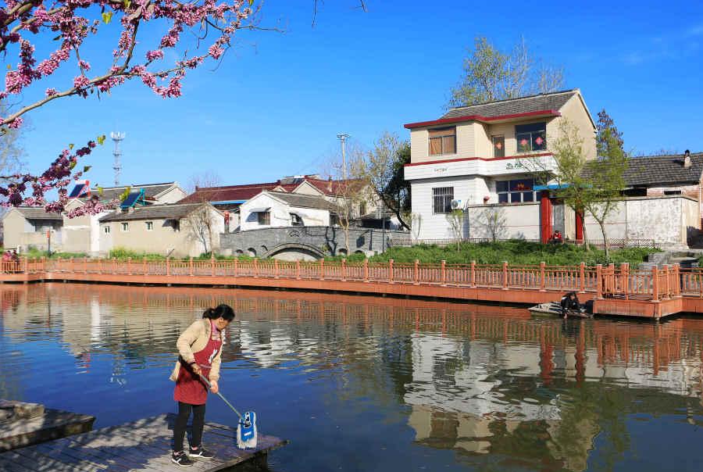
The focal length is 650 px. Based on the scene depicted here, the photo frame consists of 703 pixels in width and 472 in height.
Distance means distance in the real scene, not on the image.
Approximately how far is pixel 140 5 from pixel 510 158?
34.2 meters

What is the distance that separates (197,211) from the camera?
5166cm

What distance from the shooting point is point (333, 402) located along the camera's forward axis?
11271mm

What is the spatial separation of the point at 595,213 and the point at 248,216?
1086 inches

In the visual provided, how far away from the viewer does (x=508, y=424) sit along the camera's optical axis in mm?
9745

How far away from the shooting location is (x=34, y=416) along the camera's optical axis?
9607 mm

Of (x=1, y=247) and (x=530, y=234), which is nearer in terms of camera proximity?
(x=530, y=234)

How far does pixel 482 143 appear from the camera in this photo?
39323 mm

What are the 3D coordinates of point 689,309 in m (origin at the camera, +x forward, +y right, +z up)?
(22.11, 11.52, -2.49)

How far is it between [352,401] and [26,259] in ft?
140

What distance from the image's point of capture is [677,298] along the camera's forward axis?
21964mm

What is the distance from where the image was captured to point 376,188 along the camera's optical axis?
4730cm

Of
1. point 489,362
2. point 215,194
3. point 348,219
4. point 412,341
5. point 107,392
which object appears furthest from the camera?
point 215,194

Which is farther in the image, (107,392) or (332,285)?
(332,285)

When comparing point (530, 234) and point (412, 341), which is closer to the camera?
point (412, 341)

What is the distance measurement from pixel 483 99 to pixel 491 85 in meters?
1.38

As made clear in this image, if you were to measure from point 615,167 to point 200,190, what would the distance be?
42389 mm

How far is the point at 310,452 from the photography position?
28.7 feet

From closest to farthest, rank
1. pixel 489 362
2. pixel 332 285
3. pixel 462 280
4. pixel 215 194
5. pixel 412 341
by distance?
pixel 489 362 < pixel 412 341 < pixel 462 280 < pixel 332 285 < pixel 215 194

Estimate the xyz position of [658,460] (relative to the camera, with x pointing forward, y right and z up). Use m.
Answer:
(8.20, 3.89, -2.85)

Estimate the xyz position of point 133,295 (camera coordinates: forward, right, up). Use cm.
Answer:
(3584, -1186, -322)

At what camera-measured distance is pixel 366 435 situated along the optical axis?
9.41m

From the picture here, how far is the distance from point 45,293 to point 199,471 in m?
34.5
